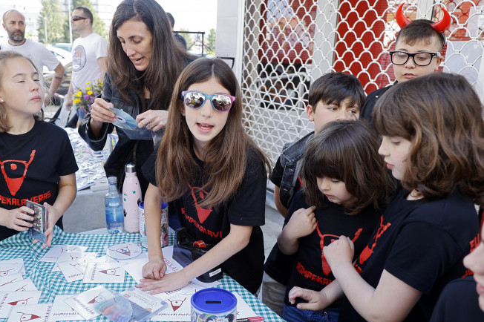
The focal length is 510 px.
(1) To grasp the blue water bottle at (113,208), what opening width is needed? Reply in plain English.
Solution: The real width of the blue water bottle at (113,208) is roughly 0.06 meters.
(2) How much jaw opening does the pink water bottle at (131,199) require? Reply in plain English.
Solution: In reality, the pink water bottle at (131,199) is 0.06 meters wide.
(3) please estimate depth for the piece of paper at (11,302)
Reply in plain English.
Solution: Looking through the camera, the piece of paper at (11,302) is about 1.34 meters away.
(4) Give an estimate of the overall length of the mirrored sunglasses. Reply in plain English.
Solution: Judging from the image, the mirrored sunglasses is about 0.15 meters long.
